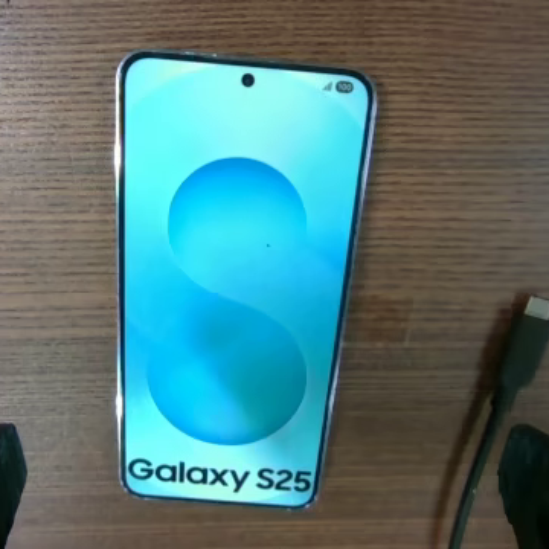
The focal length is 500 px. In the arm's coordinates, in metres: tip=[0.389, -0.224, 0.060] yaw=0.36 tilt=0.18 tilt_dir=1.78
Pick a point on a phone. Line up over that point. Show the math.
Phone: pixel (244, 142)
Going straight down, the gripper lands at: (259, 329)
Gap right in the image ≈ -0.004 m
Gap up in the image ≈ 0.056 m
Image right, in the arm's axes = (cos(yaw), sin(yaw)) = (cos(0.36), sin(0.36)) = (0.936, 0.352)
Image up, in the arm's axes = (-sin(yaw), cos(yaw)) = (-0.352, 0.936)
Move = gap right × image right + gap up × image up = -0.004 × (0.936, 0.352) + 0.056 × (-0.352, 0.936) = (-0.023, 0.051) m
Goal = tip + move = (0.389, -0.224) + (-0.023, 0.051) = (0.366, -0.173) m
Length of the move = √((-0.023)² + 0.051²) = 0.056 m
Already lined up (within 0.02 m)? 0.056 ≥ 0.02, so no
